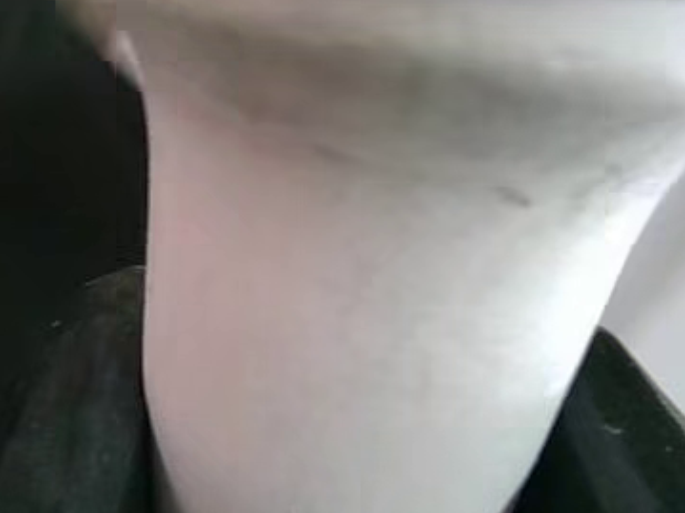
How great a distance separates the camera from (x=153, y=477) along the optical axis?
6.5cm

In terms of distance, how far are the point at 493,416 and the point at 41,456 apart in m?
0.03

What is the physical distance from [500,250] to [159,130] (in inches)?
1.02

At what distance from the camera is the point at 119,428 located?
60mm

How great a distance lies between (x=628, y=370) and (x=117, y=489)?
43mm

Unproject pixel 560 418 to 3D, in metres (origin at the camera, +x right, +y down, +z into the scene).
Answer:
(0.018, 0.013, 0.066)

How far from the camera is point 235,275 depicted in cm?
5.4

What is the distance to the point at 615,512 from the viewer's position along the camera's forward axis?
6.1 centimetres

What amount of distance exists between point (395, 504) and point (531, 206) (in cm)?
2.4

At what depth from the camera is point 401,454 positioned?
2.26 inches

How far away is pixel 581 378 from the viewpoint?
2.70 inches

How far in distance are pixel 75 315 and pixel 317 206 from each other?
30 mm

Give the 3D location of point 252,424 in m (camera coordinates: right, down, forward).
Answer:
(-0.007, 0.012, 0.057)

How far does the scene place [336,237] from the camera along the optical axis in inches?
2.06

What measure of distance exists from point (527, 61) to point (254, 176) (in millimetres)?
20

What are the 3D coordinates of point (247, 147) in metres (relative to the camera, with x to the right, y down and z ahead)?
(-0.007, -0.007, 0.053)

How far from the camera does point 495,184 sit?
0.05 m

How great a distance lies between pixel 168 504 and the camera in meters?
0.07
